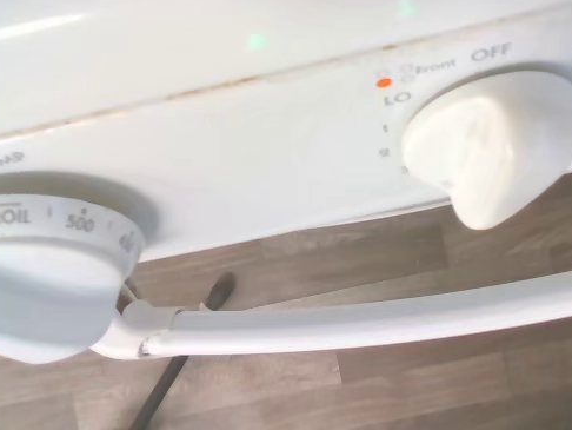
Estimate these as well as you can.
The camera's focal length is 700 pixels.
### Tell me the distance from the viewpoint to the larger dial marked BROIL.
7.1 inches

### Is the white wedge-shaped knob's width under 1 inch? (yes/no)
no

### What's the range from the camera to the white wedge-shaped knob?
6.8 inches

